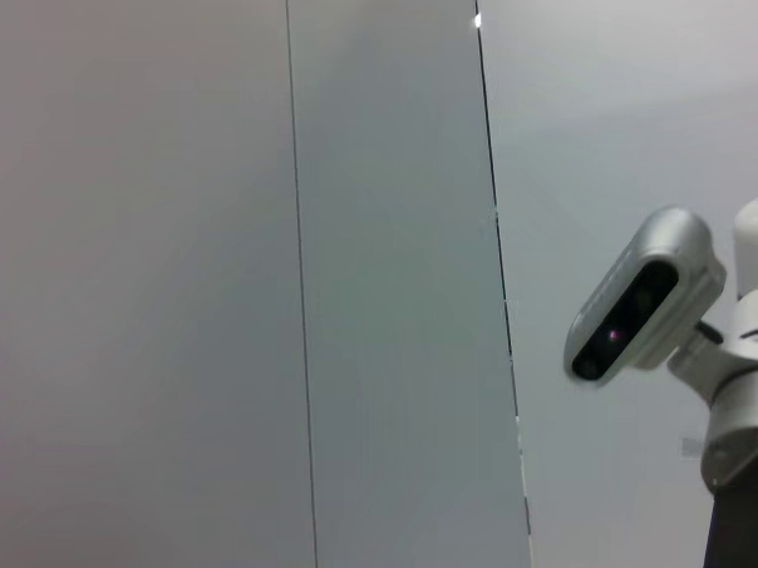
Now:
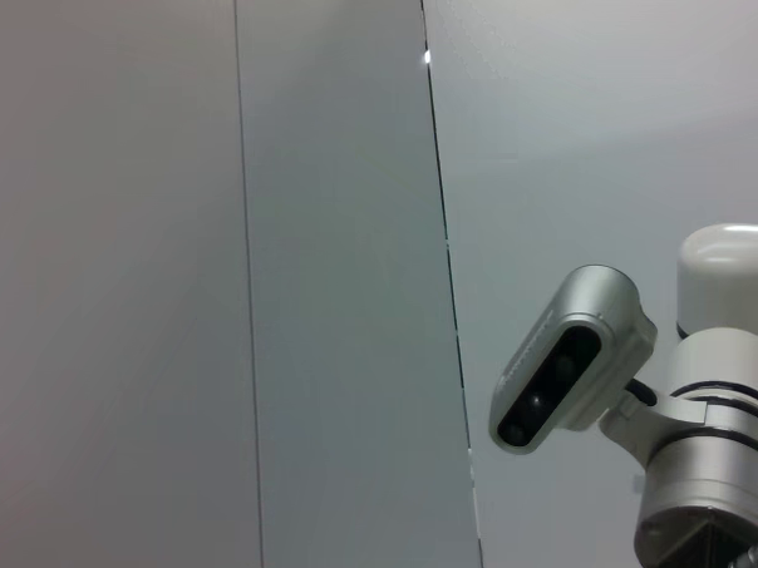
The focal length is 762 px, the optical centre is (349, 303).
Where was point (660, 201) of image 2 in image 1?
[716, 163]
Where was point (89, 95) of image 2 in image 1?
[147, 61]
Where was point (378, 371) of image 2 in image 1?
[426, 336]
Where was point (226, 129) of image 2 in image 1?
[278, 95]
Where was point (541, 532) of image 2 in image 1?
[588, 496]
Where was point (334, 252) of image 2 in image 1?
[383, 217]
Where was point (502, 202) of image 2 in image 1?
[553, 167]
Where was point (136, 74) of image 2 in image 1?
[191, 40]
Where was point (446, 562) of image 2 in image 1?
[492, 523]
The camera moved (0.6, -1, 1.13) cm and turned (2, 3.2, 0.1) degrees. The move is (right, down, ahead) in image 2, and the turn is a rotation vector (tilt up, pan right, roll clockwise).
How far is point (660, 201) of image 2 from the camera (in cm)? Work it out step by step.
In image 1: (716, 163)
Lens distortion: small
Without the rotation = (716, 163) rotated by (-2, -3.2, -0.1) degrees = (663, 193)
Disparity in y = 193 - 201 = -8 px, too small to triangulate
Depth ~ 83.0 cm
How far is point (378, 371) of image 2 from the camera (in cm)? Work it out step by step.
In image 1: (426, 336)
Lens distortion: small
Without the rotation = (426, 336) rotated by (-2, -3.2, -0.1) degrees = (383, 362)
Disparity in y = 362 - 371 = -9 px, too small to triangulate
Depth ~ 83.7 cm
